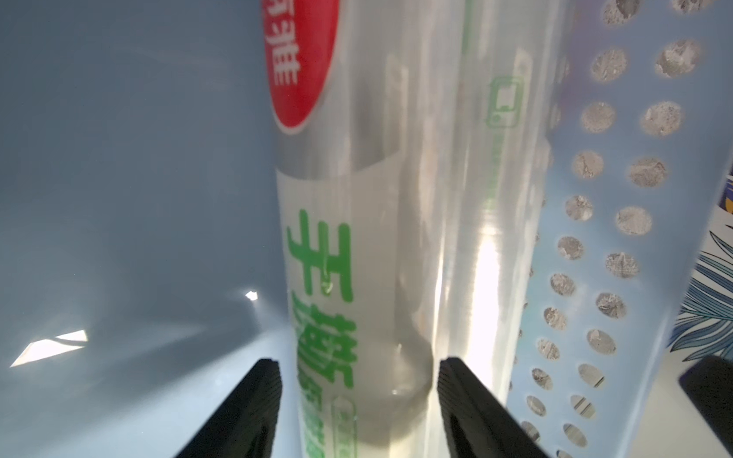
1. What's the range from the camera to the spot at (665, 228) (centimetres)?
9.0 centimetres
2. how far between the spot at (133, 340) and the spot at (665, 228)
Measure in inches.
6.4 inches
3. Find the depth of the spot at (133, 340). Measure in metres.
0.086 metres
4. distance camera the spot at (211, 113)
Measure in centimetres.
7.7 centimetres
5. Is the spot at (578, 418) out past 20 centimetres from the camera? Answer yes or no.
No
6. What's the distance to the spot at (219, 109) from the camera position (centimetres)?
7.8 centimetres
